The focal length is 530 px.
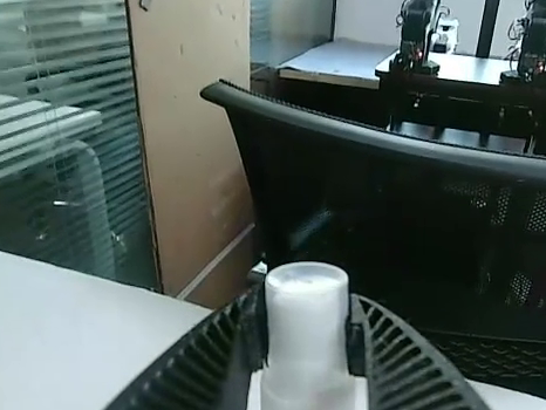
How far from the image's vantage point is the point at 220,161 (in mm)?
1232

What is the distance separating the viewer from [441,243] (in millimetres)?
557

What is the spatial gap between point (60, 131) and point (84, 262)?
10.25 inches

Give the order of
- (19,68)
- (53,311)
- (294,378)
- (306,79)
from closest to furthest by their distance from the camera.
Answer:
(294,378)
(53,311)
(19,68)
(306,79)

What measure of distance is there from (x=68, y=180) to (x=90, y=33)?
0.258 meters

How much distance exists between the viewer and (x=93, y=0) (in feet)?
3.084

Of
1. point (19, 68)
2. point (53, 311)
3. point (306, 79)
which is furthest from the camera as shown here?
point (306, 79)

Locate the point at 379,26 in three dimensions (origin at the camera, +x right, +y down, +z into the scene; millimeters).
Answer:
(405, -680, 2041)

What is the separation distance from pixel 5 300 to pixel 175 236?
0.590 m

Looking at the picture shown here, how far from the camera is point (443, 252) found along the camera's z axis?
0.563 metres

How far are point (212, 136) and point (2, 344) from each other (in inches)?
30.03

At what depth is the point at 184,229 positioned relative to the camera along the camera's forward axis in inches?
45.10

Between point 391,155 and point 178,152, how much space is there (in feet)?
2.207

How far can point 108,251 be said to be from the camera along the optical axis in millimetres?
1096

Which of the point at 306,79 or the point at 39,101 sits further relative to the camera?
the point at 306,79

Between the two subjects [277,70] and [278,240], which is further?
[277,70]

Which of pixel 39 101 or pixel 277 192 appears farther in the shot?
pixel 39 101

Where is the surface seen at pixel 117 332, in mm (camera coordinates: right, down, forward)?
(-142, 117, 493)

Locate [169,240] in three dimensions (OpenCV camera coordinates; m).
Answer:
(-0.212, 0.074, 1.102)

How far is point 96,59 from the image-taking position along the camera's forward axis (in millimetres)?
969

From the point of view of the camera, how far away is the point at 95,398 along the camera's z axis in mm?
423

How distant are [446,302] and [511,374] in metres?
0.116

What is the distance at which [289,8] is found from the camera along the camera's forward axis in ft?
5.362
